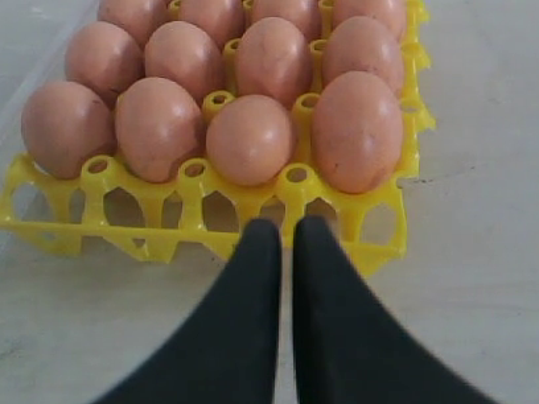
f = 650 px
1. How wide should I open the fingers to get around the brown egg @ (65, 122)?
approx. 0.042 metres
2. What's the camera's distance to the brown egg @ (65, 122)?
approx. 0.315 metres
